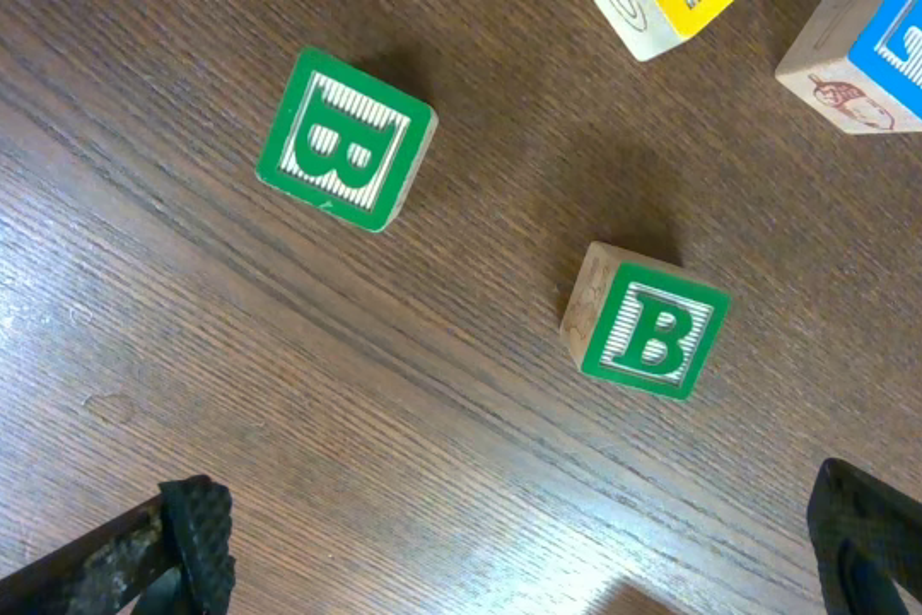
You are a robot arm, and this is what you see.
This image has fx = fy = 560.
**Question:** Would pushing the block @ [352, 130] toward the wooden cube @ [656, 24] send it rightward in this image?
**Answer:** yes

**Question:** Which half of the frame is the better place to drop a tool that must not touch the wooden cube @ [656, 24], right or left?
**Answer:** left

